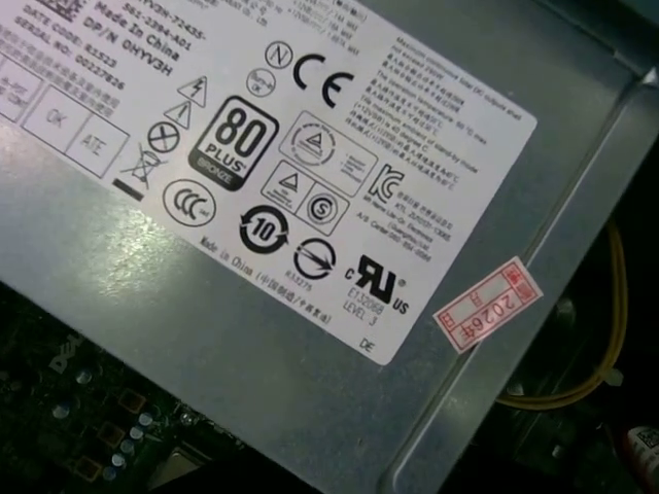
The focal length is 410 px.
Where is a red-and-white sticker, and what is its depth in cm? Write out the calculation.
Pixel: (509, 290)
Edges: (447, 335), (529, 275)
Span in pixels = √((529 - 447)² + (335 - 275)²) = 102 px
Real span ≈ 1.5 cm
Distance = focal length × real span / span in pixels = 410 × 1.5 / 102 = 6.0 cm
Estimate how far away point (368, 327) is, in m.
0.058
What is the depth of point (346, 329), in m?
0.058
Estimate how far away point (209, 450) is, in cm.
19.3
